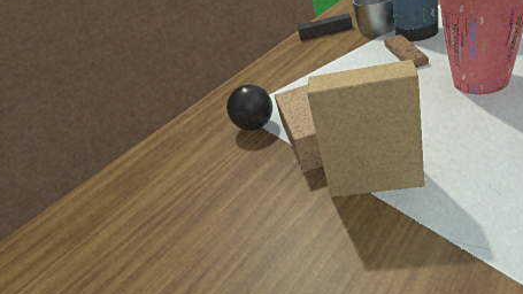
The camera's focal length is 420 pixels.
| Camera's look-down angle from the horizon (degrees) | 32 |
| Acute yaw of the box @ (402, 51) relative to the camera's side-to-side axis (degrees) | 85 |
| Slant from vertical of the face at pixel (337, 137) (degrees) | 0 |
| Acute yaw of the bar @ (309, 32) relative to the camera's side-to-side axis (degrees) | 0 |
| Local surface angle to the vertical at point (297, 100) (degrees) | 90 |
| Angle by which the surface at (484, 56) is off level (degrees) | 82 |
